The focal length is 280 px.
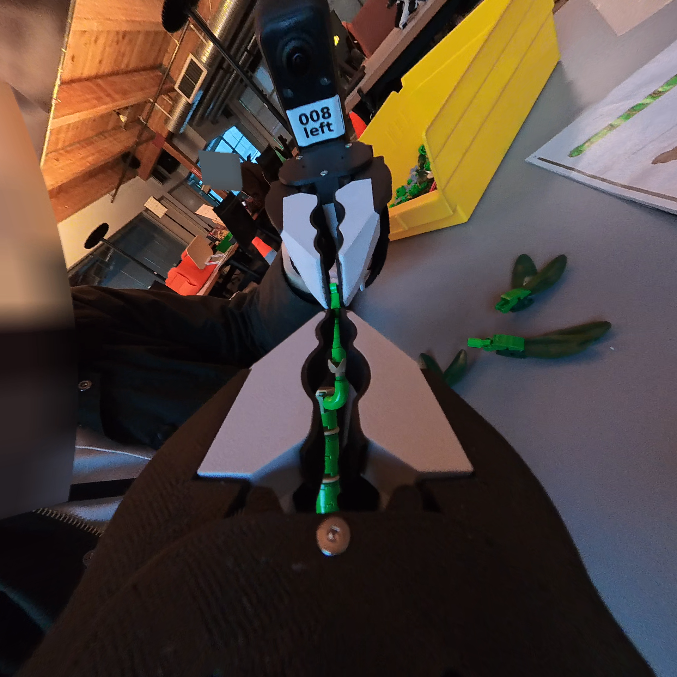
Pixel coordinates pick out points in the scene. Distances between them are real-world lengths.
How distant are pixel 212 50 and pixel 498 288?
696.4 centimetres

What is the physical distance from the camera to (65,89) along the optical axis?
3.589 m

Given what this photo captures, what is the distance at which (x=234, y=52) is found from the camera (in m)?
4.861

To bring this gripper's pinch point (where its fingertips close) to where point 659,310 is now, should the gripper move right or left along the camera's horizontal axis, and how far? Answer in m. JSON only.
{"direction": "right", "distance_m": 0.164}

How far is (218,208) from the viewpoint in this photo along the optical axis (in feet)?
7.475

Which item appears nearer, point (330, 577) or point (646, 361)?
point (330, 577)

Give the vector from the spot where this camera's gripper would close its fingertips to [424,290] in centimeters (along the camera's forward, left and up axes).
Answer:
(13.6, -8.9, 3.6)

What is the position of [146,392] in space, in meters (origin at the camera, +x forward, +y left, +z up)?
(0.330, 0.223, -0.063)

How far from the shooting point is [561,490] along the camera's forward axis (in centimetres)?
13.2

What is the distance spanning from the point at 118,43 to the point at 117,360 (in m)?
5.973

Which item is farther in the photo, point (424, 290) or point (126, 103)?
point (126, 103)

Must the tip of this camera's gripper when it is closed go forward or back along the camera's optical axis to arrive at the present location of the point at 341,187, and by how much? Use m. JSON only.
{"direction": "forward", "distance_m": 0.053}

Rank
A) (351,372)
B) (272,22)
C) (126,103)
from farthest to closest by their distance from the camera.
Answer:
(126,103) → (272,22) → (351,372)

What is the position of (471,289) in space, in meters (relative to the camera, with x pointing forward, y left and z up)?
(0.243, -0.114, 0.042)

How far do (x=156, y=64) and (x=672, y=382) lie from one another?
23.914 ft

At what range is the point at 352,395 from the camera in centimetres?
27.3

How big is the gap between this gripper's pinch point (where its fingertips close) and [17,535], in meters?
0.319

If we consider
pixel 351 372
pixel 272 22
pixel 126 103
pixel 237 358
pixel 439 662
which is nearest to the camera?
pixel 439 662

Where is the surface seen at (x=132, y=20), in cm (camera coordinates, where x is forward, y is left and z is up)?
(354.3, 257.5, 397.0)

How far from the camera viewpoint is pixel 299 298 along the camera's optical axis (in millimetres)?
340

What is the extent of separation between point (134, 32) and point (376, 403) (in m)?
6.422

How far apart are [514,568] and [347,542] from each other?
0.027 m

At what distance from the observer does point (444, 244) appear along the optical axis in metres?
0.306

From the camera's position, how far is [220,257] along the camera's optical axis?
287.9 centimetres

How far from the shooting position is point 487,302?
0.732 ft

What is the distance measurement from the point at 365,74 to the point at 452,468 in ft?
6.706

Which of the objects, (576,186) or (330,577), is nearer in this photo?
(330,577)
